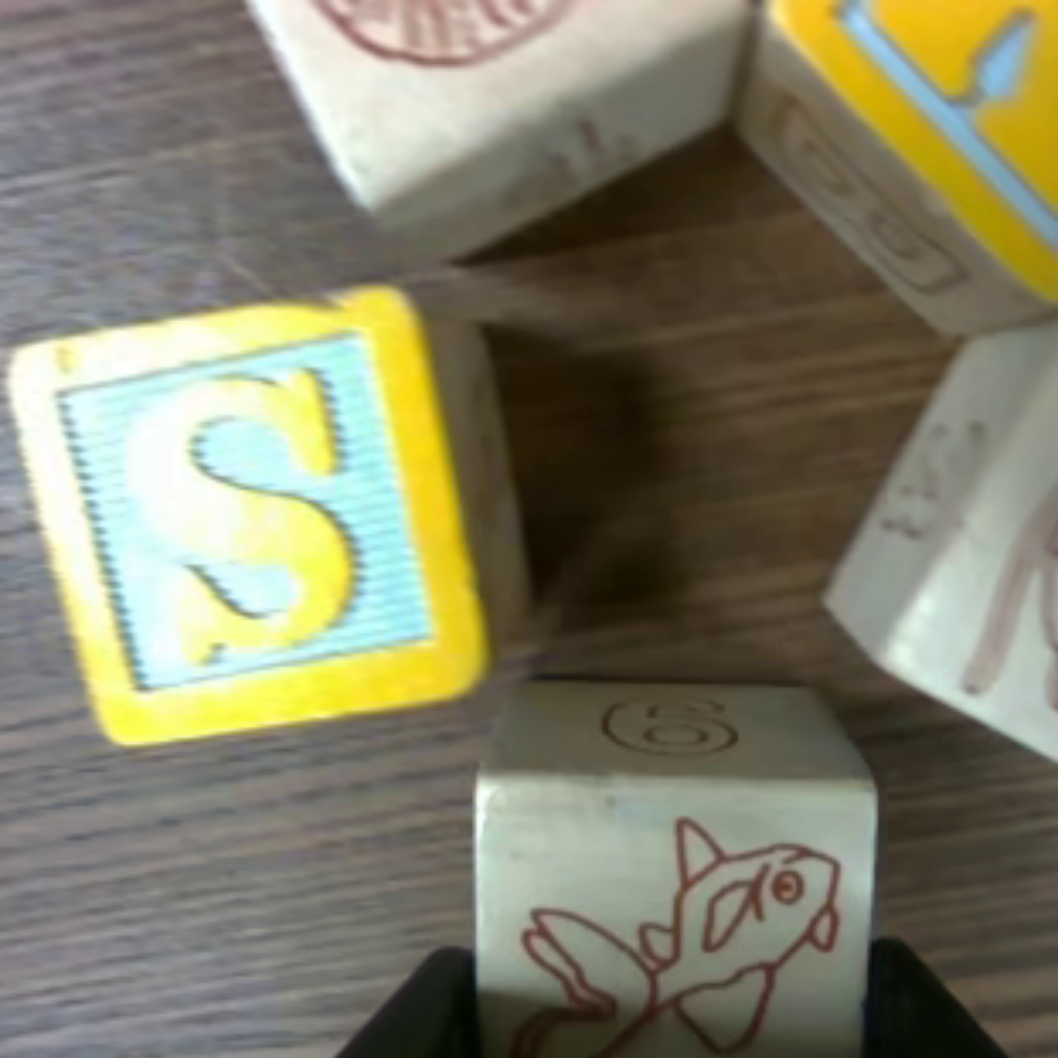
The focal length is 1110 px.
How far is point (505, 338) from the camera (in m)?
0.106
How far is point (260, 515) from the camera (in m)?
0.078
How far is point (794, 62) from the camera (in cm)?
7.5
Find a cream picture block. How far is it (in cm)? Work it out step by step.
Pixel: (675, 801)
Edges: (477, 901), (869, 901)
Span in the image = 869 - 477 = 392 px
Physical span ~ 3.0 cm
Depth = focal length * physical span / span in the image = 1110 * 3.0 / 392 = 8.5 cm
